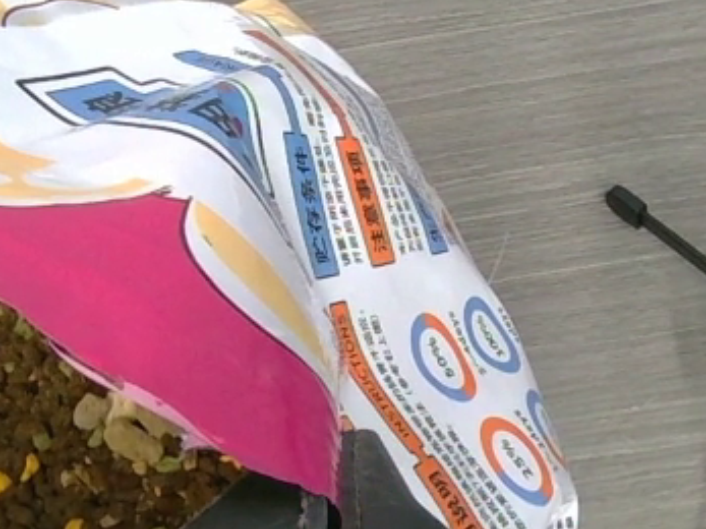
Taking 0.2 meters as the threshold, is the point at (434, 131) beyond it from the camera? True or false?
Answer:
True
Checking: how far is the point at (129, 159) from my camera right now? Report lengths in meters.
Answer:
Depth: 0.12 meters.
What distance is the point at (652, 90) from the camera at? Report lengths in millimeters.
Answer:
I'd estimate 447 millimeters.
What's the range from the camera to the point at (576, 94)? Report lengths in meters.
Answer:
It's 0.45 meters away.
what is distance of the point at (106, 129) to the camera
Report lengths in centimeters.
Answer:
12 centimeters.
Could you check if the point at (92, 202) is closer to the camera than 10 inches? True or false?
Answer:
True
